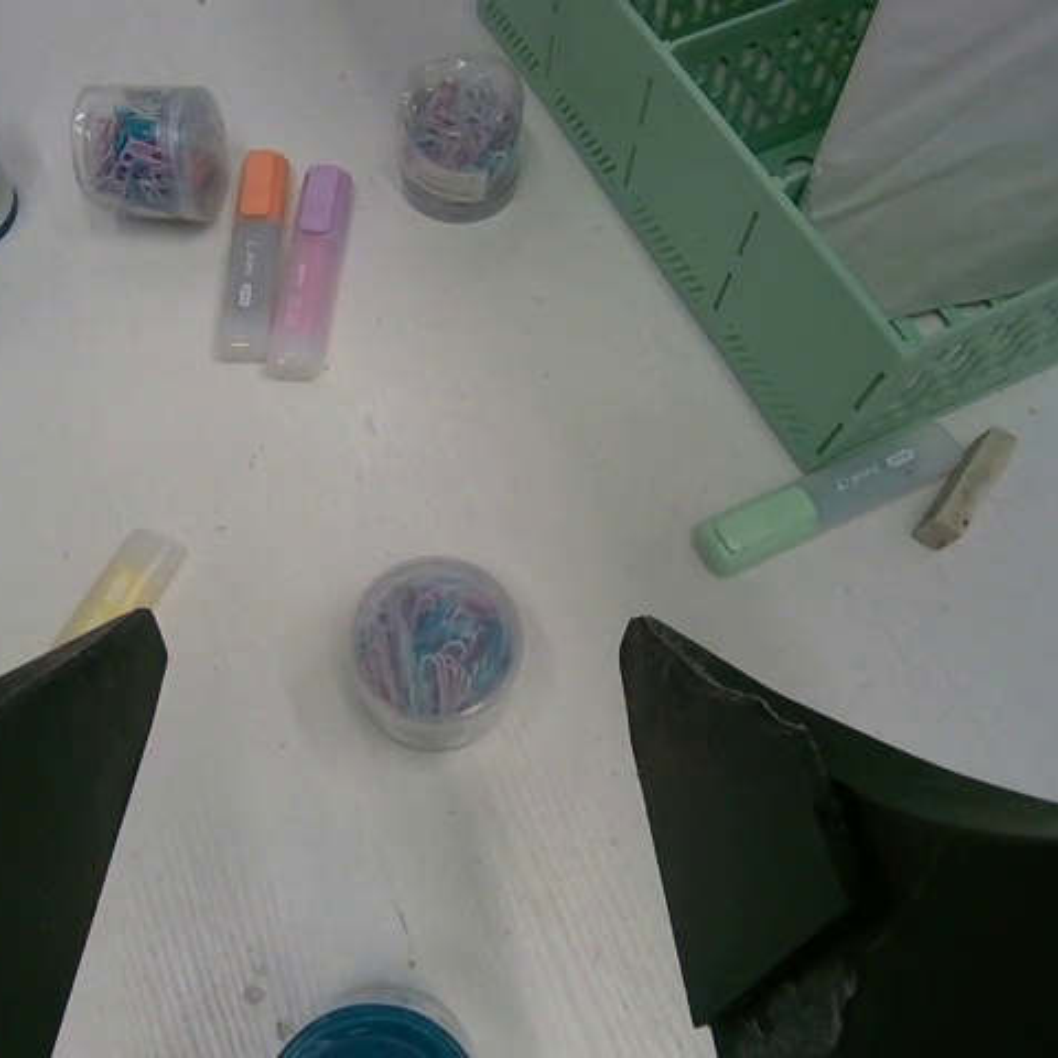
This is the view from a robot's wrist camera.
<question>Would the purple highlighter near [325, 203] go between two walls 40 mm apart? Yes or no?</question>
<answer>yes</answer>
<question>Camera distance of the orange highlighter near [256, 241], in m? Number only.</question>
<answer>0.407</answer>
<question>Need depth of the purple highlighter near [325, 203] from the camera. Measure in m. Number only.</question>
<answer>0.409</answer>
